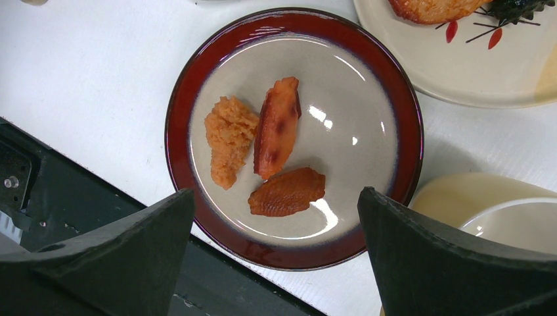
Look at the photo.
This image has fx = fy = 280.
1. Depth to the point at (83, 253), please. (Unit: millimeters) Tell me briefly.
It's about 67 mm away.
2. At what distance from the camera does the cream cup at (486, 204) appear? (Unit: millimeters) Tell me briefly.
About 126 mm.
3. What's the camera's distance to the red-rimmed plate at (394, 112)? (Unit: millimeters) Tell me briefly.
I'd say 207 mm.
4. Is the point at (418, 228) or is the point at (148, 14) the farther one from the camera? Tell me briefly.
The point at (148, 14) is further.
5. How far is the cream cup at (486, 204) located from the red-rimmed plate at (394, 112)? (Unit: millimeters) Tell me briefly.
Best guess: 98 mm.
6. Range to the point at (245, 45)? (Unit: millimeters) Tell me briefly.
About 222 mm from the camera.
7. Estimate the distance that separates the point at (83, 253) and the point at (194, 49). (Unit: millimeters) Tell me briefly.
Around 216 mm.
8. From where the camera stands, is the point at (134, 188) or the point at (194, 49) closer? Tell me briefly.
Going with the point at (194, 49).
